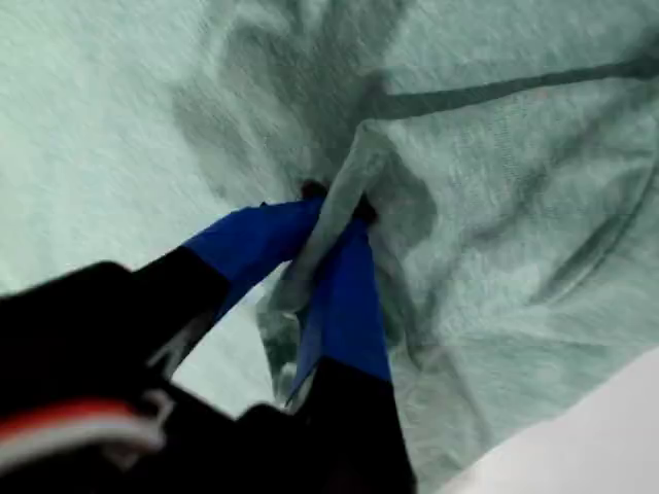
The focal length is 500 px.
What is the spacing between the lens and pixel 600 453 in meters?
0.199

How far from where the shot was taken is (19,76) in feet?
0.610

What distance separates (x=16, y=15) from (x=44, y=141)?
0.046 m

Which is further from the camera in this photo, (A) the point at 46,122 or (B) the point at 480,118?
(A) the point at 46,122

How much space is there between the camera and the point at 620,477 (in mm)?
203

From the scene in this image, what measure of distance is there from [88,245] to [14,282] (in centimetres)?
6.3

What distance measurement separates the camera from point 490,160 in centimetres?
13.1

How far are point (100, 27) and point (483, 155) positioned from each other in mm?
128

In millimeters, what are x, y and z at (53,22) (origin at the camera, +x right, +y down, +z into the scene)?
(-91, -75, 170)

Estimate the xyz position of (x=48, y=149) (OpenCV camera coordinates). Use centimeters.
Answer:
(-10.9, -3.9, 20.1)

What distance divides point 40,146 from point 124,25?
72 mm

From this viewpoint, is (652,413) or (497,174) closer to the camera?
(497,174)

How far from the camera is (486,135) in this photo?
0.128 m

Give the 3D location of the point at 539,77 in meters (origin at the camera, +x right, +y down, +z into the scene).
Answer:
(0.052, -0.042, 0.125)

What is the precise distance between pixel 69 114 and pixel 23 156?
1.48 inches

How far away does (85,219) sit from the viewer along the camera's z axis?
212 millimetres

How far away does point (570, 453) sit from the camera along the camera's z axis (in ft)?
0.668

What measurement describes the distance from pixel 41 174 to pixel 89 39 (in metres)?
0.068

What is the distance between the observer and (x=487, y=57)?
0.413 ft

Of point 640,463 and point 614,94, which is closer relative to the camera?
point 614,94

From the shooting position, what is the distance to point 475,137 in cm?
12.9
